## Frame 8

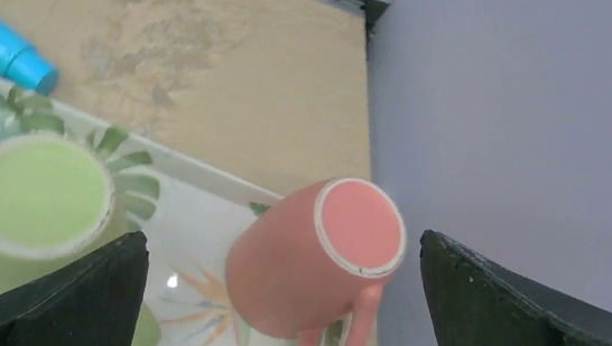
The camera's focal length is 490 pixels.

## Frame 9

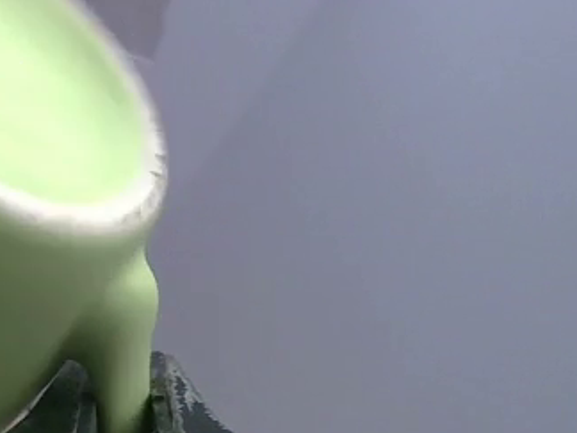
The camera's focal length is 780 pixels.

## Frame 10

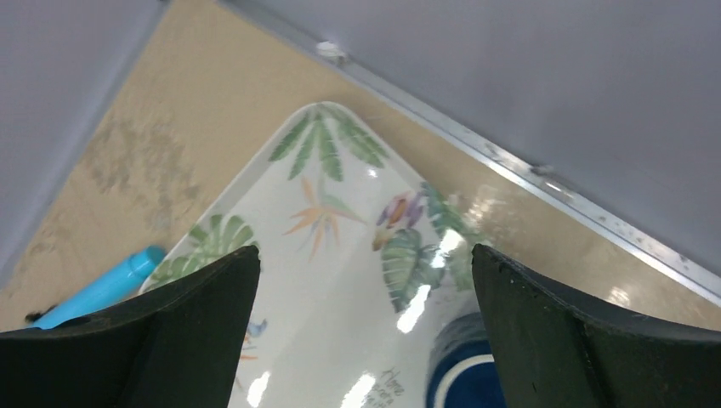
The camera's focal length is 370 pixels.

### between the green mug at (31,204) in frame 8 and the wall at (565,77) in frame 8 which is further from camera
The wall.

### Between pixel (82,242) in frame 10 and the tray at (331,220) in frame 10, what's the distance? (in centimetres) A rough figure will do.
It's about 31 centimetres.

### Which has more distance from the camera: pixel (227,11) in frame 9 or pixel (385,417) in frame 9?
Pixel (227,11) in frame 9 sits farther back.

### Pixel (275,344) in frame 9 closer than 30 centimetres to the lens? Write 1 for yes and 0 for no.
0

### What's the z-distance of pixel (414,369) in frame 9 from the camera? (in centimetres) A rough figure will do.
72 centimetres or so.

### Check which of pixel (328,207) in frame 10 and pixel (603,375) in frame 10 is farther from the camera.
Probably pixel (328,207) in frame 10.

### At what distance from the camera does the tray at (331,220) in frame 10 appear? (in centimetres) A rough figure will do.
Roughly 33 centimetres from the viewpoint.

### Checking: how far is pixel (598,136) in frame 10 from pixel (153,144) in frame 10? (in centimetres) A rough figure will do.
Straight line: 43 centimetres.

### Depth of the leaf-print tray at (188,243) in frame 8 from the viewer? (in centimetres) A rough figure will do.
I'd estimate 31 centimetres.

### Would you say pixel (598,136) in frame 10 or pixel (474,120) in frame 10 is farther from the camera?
Farther: pixel (474,120) in frame 10

